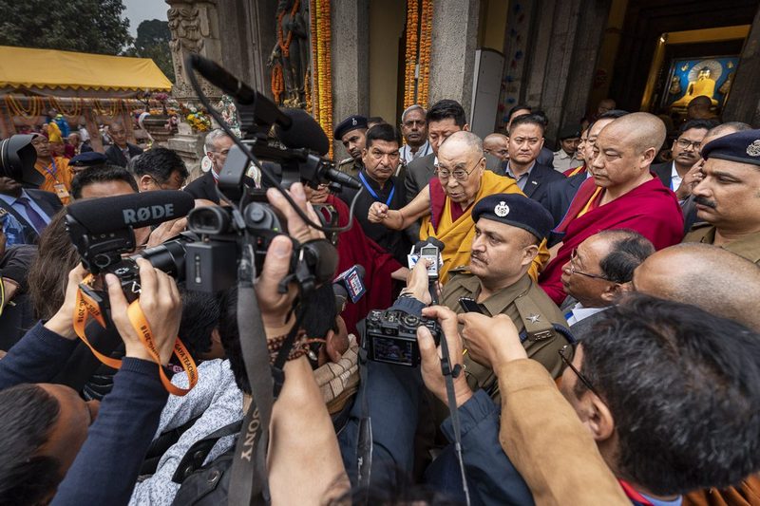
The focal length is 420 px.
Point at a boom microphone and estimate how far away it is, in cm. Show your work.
Position in the image: (130, 210)
Edge pixels: (68, 215), (194, 202)
Apparent size = sqrt((194 - 68)^2 + (215 - 202)^2) = 127 px
Real size ≈ 21.8 cm
Distance from the camera = focal length * real size / apparent size = 420 * 21.8 / 127 = 72.1 cm
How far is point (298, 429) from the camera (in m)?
0.606
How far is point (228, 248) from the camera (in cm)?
55.7
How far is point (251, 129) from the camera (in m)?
0.610
